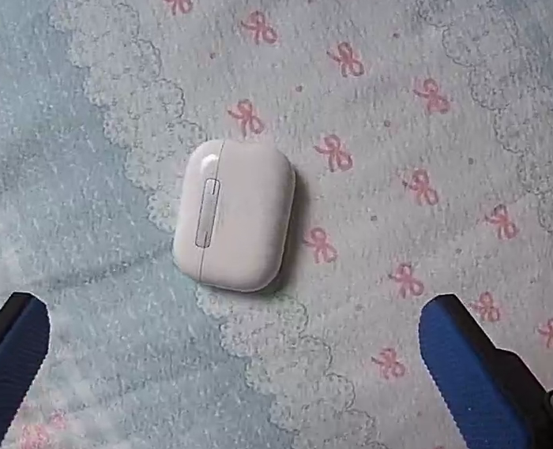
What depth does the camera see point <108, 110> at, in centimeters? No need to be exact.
20 centimeters
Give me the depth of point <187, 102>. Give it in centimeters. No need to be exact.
20 centimeters
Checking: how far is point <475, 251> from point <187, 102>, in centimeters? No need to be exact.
14 centimeters
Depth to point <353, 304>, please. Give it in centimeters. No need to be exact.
20 centimeters
